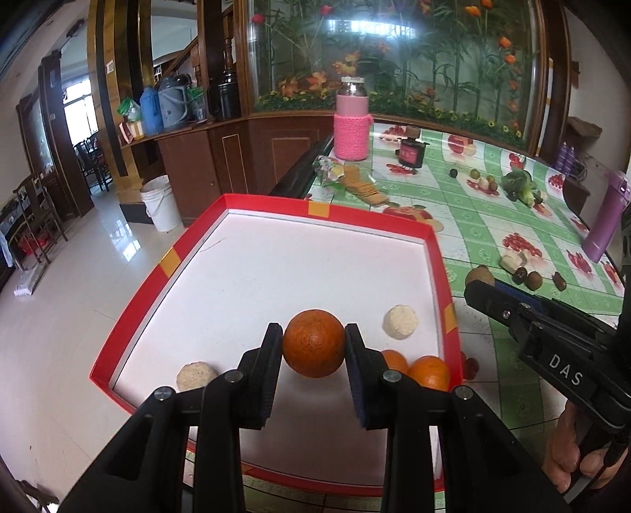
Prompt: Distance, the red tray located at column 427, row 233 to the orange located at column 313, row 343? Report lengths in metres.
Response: 0.219m

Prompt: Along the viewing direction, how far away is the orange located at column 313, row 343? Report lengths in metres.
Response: 0.097m

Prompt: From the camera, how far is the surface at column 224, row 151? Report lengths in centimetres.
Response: 124.9cm

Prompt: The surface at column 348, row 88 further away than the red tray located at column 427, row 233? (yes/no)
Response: Yes

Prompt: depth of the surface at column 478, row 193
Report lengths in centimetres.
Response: 39.5cm

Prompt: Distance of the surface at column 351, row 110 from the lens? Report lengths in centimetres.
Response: 40.5cm

